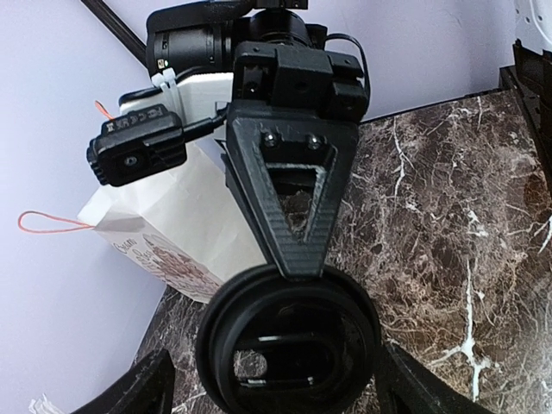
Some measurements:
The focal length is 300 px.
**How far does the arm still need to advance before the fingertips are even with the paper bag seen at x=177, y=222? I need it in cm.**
21 cm.

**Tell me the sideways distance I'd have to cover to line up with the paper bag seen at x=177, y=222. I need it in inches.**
Left by 4 in.

